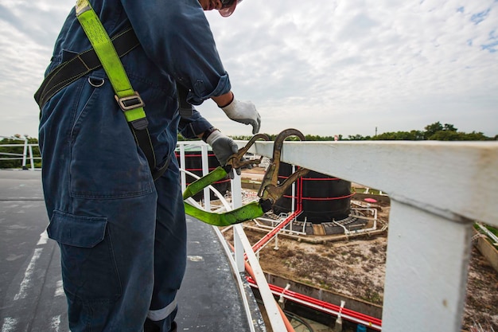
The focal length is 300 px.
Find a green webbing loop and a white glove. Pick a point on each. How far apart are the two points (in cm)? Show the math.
Green webbing loop: at (219, 217), depth ≈ 98.8 cm
White glove: at (223, 148), depth ≈ 117.0 cm
Difference in the image plane ≈ 23.8 cm
Depth difference = 117.0 - 98.8 = 18.2 cm
Total distance = √(difference in the image plane² + depth difference²) = √(23.8² + 18.2²) = 30.0 cm
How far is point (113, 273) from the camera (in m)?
0.723
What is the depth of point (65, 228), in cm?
70.4
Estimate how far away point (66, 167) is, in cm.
71.7
